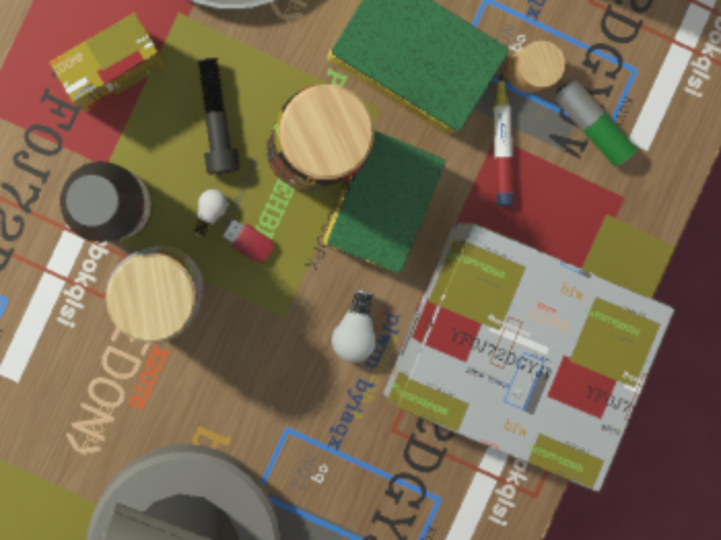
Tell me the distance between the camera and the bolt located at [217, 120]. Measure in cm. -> 74.2
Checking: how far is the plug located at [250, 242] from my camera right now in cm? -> 76.0
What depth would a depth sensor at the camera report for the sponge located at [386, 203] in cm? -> 74.5
